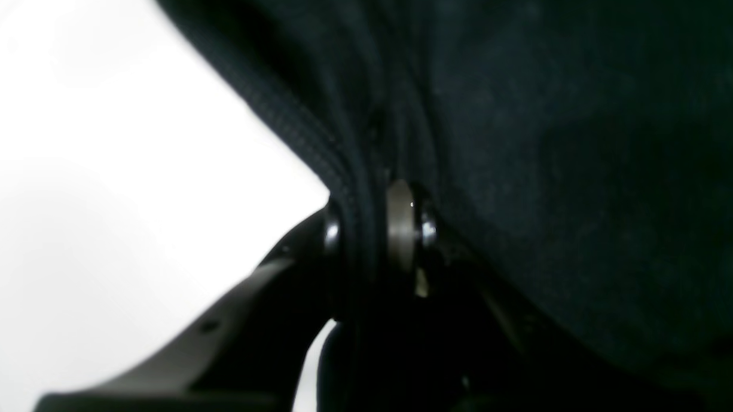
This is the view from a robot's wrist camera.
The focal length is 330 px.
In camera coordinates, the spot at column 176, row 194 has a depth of 6.9 in.
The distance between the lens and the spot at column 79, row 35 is 6.8 in.
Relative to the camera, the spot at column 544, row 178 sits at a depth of 5.6 in.
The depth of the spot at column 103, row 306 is 9.1 in.
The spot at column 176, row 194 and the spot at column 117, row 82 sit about 2.6 in from each other.
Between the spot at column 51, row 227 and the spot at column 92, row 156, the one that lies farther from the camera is the spot at column 51, row 227.
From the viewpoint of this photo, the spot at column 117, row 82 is 6.7 in away.
